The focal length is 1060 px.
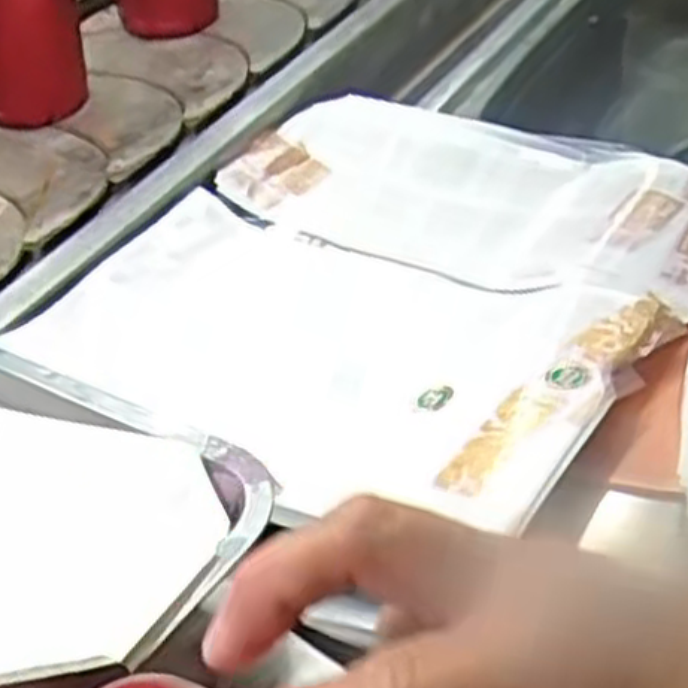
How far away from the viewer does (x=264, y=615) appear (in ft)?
0.766

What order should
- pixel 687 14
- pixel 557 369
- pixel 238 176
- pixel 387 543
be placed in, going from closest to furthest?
pixel 387 543
pixel 557 369
pixel 238 176
pixel 687 14

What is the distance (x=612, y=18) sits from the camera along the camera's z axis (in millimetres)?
961

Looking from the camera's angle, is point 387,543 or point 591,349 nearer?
point 387,543

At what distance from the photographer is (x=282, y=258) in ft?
2.162

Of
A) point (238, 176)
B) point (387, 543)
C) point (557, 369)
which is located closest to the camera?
point (387, 543)

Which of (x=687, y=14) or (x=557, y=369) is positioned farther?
(x=687, y=14)

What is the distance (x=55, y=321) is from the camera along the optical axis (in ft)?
2.058

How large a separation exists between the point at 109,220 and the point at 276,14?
0.303 meters

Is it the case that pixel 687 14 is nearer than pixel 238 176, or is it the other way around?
pixel 238 176

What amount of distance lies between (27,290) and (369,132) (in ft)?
0.834

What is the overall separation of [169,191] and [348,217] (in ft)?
0.357

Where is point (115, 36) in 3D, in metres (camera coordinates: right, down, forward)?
(-0.172, -0.230, 0.868)

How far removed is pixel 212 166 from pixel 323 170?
70mm

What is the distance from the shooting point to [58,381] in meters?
0.493

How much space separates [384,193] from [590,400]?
251 millimetres

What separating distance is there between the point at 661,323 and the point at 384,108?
28.5cm

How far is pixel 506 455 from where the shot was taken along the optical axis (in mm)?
465

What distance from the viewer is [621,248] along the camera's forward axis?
57.9 centimetres

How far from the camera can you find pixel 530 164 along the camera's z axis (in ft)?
2.226

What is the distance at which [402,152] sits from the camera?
27.73 inches

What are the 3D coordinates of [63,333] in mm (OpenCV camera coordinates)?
(-160, -4, 629)

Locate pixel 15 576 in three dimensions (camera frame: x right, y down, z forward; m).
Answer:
(-0.134, 0.096, 0.435)
